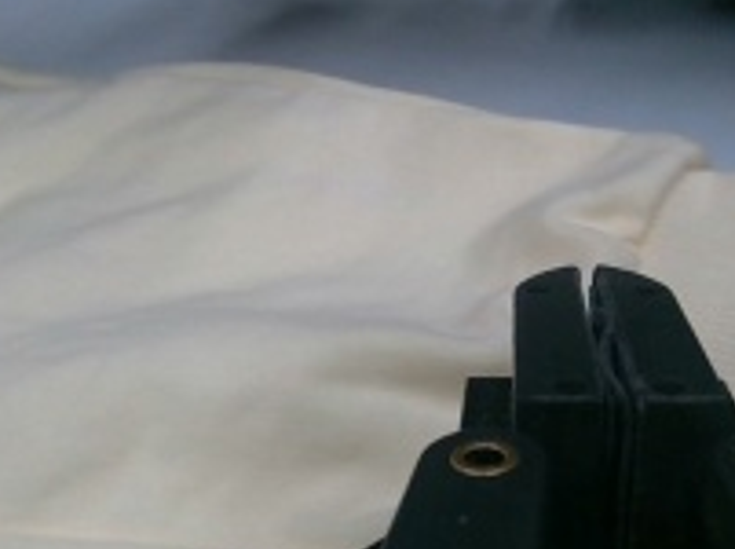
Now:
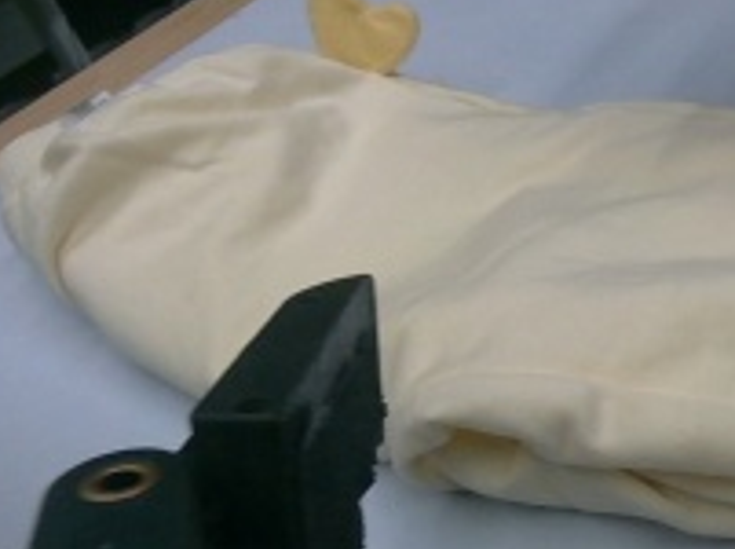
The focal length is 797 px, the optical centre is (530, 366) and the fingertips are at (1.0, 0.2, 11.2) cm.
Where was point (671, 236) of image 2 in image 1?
[168, 263]
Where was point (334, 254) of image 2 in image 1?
out of view
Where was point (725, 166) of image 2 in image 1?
[273, 152]
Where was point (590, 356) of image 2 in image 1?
out of view
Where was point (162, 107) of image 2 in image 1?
out of view
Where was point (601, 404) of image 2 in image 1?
out of view
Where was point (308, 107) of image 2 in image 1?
out of view
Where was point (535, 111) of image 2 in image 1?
[57, 84]
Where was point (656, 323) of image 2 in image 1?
[62, 425]
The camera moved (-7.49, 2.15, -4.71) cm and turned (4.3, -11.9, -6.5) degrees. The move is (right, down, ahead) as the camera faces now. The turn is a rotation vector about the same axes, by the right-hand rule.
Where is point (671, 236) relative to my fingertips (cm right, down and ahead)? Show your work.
In image 1: (168, 263)
Lens distortion: small
Corrected for the turn = (168, 263) rotated by (-4.3, 11.9, 6.5) degrees = (364, 300)
Disparity in x = 364 − 671 = -307 px
Pixels from centre = 364 − 530 = -166 px
Depth = (focal length × move right − pixels from centre × move ahead) ÷ disparity = (797 × (-7.49) − (-166) × (-4.71)) ÷ (-307) = (-5969.53 − 781.86) ÷ (-307) = -6751.39 ÷ (-307) = 22.0 cm
Right of the camera = (x − centre x) × depth ÷ focal length = (671 − 530) × 22.0 ÷ 797 = 3.9 cm
Down from the camera = (y − centre y) × depth ÷ focal length = (236 − 366) × 22.0 ÷ 797 = -3.6 cm
From the fingertips = (right, down, depth) − fingertips = (3.9, -3.6, 22.0) − (1.0, 0.2, 11.2) = (2.9, -3.8, 10.8) cm
Between the fingers? no
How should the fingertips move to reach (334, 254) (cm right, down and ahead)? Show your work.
In image 1: out of view, so can't triangulate
Depth by eye ≈ 25.4 cm
Right of the camera = (x − centre x) × depth ÷ focal length = (334 − 530) × 25.4 ÷ 797 = -6.2 cm
Down from the camera = (y − centre y) × depth ÷ focal length = (254 − 366) × 25.4 ÷ 797 = -3.6 cm
From the fingertips = (right, down, depth) − fingertips = (-6.2, -3.6, 25.4) − (1.0, 0.2, 11.2) = (-7.2, -3.8, 14.2) cm
Between the fingers? no
